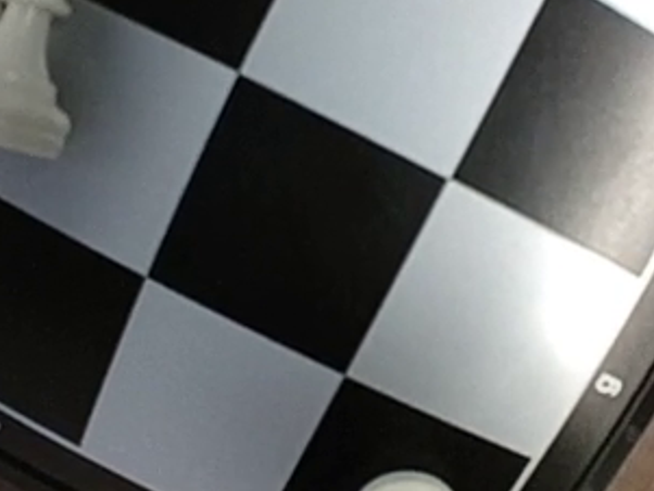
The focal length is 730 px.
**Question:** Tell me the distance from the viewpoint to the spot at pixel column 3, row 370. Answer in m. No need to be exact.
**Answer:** About 0.11 m.

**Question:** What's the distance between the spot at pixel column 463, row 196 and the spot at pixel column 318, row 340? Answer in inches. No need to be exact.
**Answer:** About 1 in, straight-line.

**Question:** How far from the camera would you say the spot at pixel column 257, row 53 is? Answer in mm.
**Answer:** Close to 94 mm.

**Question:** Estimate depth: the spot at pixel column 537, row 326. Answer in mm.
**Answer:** I'd estimate 100 mm.

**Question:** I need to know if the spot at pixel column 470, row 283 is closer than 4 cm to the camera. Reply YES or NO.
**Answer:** NO

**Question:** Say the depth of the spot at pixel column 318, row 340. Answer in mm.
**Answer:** Approximately 102 mm.

